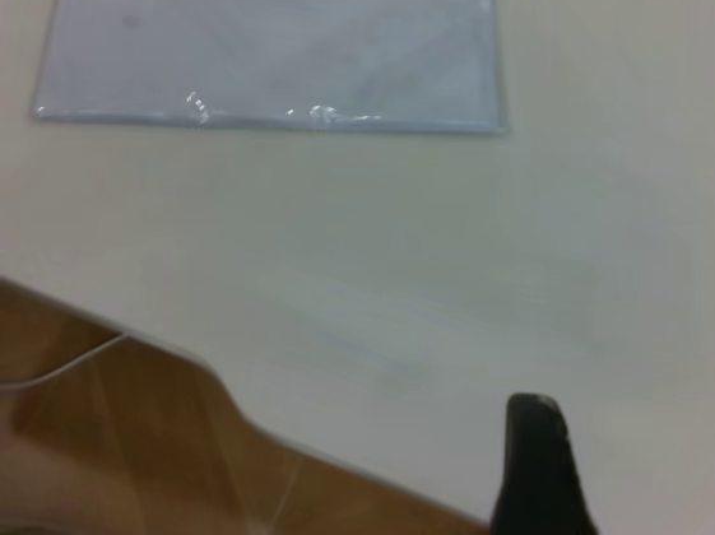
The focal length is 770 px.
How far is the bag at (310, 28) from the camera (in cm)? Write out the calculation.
True span: about 31.8 cm
Edges: (50, 28), (496, 28)
Span in the image = 496 - 50 = 446 px
Distance = focal length * true span / span in the image = 770 * 31.8 / 446 = 54.9 cm
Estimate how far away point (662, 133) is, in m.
0.55
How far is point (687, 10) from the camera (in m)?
0.59
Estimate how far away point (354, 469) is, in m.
0.44
